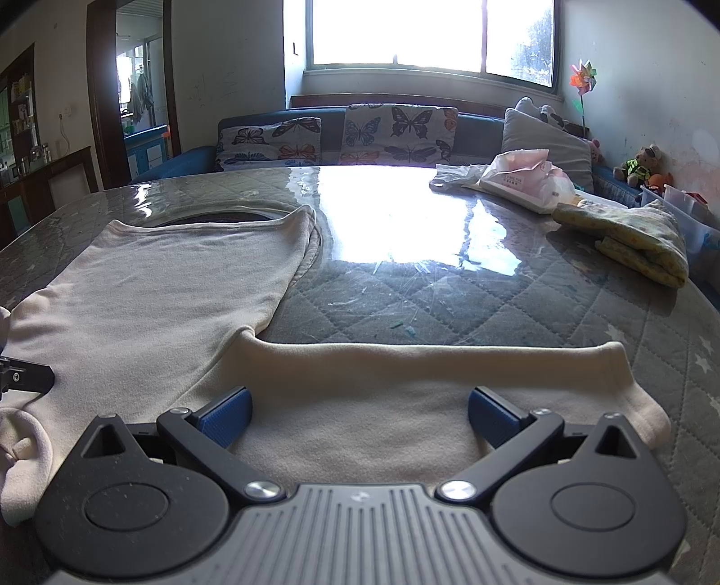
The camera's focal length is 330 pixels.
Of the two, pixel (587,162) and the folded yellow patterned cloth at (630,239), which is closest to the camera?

The nearer one is the folded yellow patterned cloth at (630,239).

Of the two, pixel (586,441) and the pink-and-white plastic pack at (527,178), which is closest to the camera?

The nearer one is pixel (586,441).

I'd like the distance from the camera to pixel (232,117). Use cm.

167 centimeters from the camera.

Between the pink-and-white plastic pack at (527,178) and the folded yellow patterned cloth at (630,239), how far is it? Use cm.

About 16 centimeters.

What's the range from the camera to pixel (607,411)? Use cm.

Roughly 14 centimeters.

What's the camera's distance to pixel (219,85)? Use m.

About 1.61 meters.

